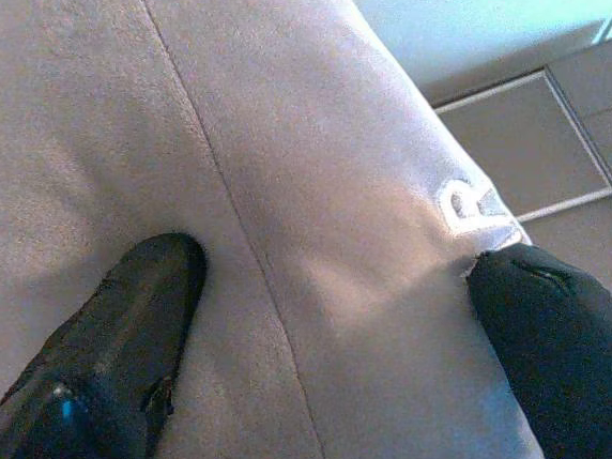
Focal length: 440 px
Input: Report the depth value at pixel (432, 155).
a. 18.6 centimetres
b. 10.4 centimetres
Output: b. 10.4 centimetres
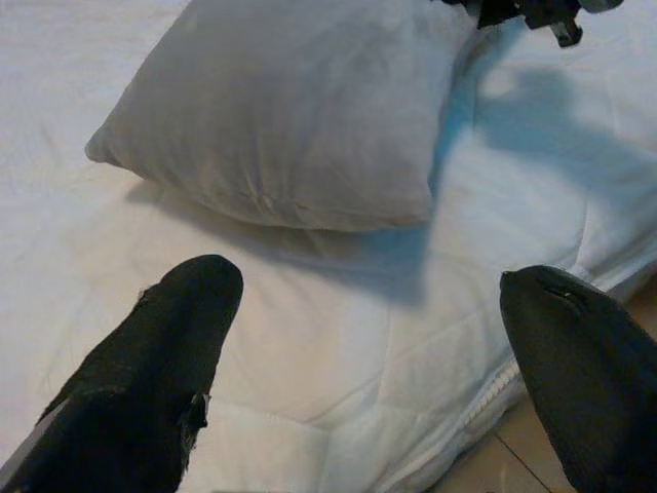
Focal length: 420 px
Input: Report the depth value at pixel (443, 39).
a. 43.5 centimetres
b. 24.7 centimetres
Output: b. 24.7 centimetres
